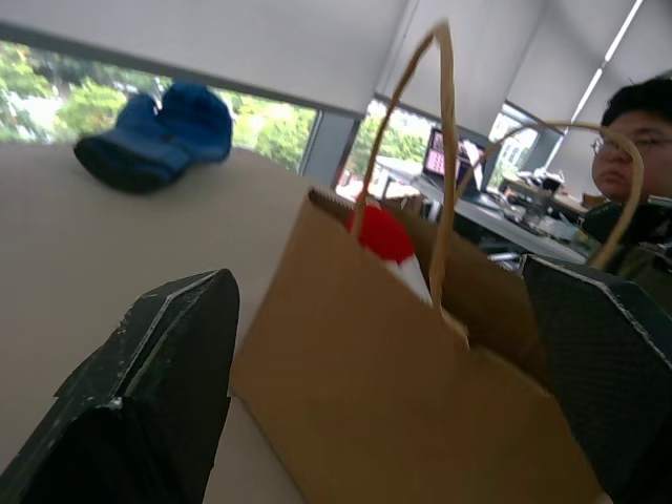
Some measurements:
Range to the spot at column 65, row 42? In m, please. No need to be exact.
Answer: About 0.65 m
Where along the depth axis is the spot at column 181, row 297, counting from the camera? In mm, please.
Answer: About 74 mm
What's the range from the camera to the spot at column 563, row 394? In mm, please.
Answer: About 84 mm
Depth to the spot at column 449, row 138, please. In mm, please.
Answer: About 172 mm
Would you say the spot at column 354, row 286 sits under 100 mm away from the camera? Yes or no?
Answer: No
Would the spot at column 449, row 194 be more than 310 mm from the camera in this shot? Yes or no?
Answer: No
